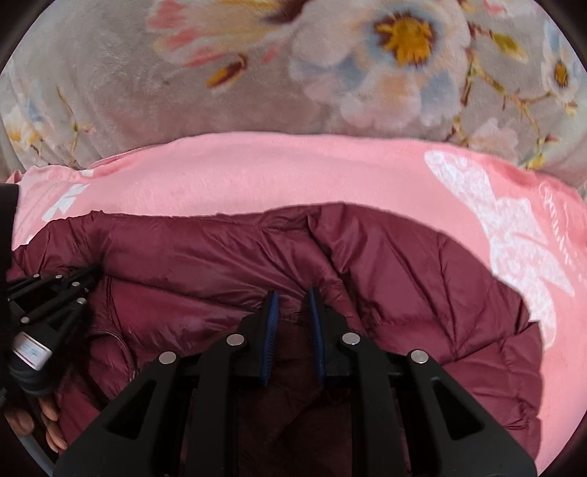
Input: From the camera, how far is the pink blanket seen at 257,175?
Output: around 0.190m
Input: Give the depth of the grey floral plush blanket seen at 367,73 relative to the camera.
Output: around 0.188m
Input: What distance is pixel 281,324 from the camera at?
Output: around 0.111m
Input: Compute the depth of pixel 413,155 in camera coordinates.
Output: around 0.244m
Input: Tell me how far into the scene pixel 453,89 sits, measured from the camera.
Output: around 0.179m
Input: Say the depth of pixel 426,228.
Output: around 0.131m
Input: Pick the nearer of pixel 470,346 and pixel 177,146.
Output: pixel 470,346
